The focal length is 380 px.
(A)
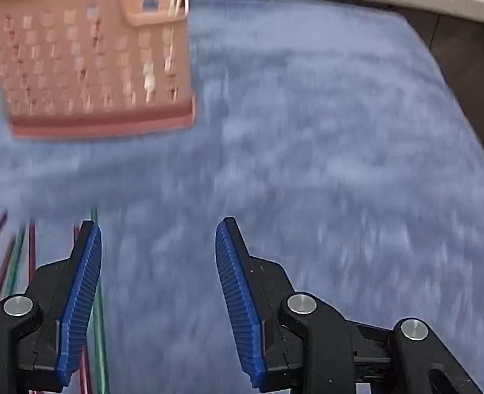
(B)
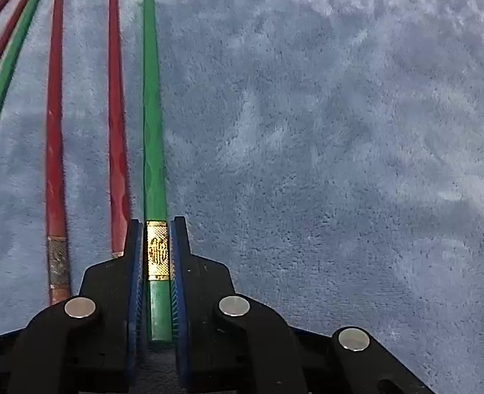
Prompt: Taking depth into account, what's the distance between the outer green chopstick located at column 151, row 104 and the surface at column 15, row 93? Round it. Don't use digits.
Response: seven centimetres

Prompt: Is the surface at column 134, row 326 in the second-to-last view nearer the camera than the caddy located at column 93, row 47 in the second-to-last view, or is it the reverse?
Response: the surface at column 134, row 326 in the second-to-last view

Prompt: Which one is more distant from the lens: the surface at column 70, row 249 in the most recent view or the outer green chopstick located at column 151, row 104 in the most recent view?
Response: the outer green chopstick located at column 151, row 104 in the most recent view

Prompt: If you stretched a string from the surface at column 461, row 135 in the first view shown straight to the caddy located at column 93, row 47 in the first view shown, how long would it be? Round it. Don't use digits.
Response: thirty-seven centimetres

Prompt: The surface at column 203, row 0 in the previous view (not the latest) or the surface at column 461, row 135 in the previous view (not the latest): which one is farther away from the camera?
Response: the surface at column 203, row 0 in the previous view (not the latest)

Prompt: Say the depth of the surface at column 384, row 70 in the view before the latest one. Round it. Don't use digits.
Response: forty-two centimetres

